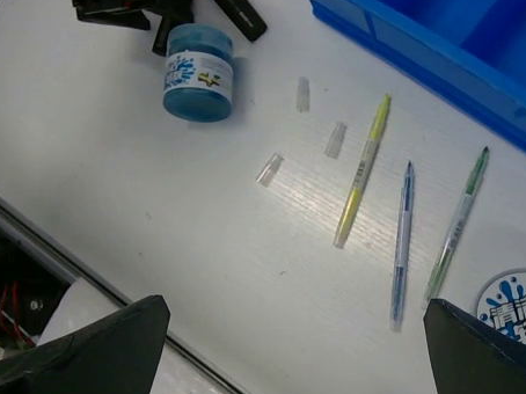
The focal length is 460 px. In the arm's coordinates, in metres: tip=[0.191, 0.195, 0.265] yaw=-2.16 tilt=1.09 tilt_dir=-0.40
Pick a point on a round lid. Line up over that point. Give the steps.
Round lid: pixel (521, 312)
Going straight down, the gripper lands at: (404, 324)
Offset right in the image ≈ 0.085 m
Offset up in the image ≈ 0.005 m
Image right, in the arm's axes = (cos(yaw), sin(yaw)) = (cos(-2.16), sin(-2.16)) = (-0.556, -0.831)
Image up, in the arm's axes = (-sin(yaw), cos(yaw)) = (0.831, -0.556)
Move = offset right × image right + offset up × image up = 0.085 × (-0.556, -0.831) + 0.005 × (0.831, -0.556) = (-0.043, -0.073) m
New position = tip + move = (0.191, 0.195) + (-0.043, -0.073) = (0.148, 0.122) m
Distance to move = √((-0.043)² + (-0.073)²) = 0.085 m
Lined up to begin with (within 0.02 m)? 0.085 ≥ 0.02, so no
